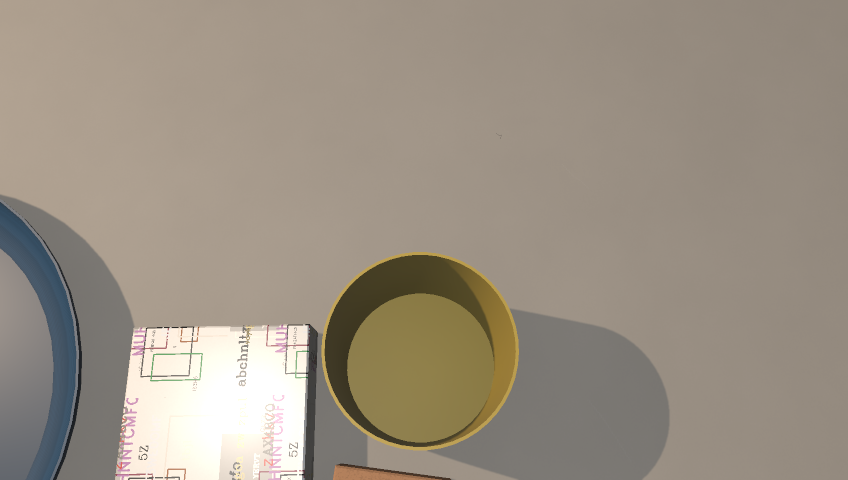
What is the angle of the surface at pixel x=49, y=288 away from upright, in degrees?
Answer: 65 deg
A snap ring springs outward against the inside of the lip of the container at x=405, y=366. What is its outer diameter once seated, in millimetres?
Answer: 70 mm
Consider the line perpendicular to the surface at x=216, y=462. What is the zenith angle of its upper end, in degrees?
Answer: 0 deg
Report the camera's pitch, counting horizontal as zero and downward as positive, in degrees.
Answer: 72 deg
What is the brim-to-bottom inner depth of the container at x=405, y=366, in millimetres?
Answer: 60 mm
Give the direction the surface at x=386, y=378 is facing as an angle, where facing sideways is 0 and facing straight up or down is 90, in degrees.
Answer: 90 deg
